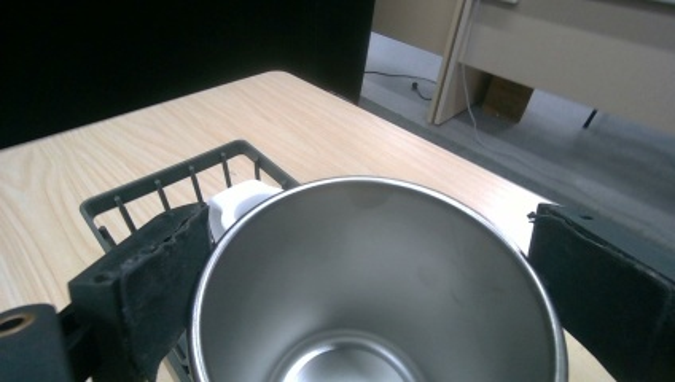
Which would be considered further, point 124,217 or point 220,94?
point 220,94

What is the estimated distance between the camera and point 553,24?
124.2 cm

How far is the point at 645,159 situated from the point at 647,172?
117mm

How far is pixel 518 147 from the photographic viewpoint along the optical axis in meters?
1.702

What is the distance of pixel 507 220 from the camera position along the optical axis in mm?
320

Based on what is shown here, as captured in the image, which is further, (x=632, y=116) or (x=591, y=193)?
(x=591, y=193)

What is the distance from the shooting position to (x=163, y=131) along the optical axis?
1.313ft

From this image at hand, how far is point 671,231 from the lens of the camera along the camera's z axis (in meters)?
1.328

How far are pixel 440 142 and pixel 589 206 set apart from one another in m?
0.670

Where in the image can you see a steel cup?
(382,282)

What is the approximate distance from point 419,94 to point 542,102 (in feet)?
2.494

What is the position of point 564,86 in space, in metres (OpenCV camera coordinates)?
(0.870, -0.398, 1.314)

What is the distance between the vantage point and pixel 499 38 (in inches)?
54.46

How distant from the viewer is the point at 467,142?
1695mm

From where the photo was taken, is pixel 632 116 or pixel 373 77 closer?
pixel 632 116

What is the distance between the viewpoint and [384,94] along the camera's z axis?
6.645 feet

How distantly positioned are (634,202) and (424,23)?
1.182m

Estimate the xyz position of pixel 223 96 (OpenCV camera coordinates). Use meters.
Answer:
(-0.155, -0.130, 0.474)
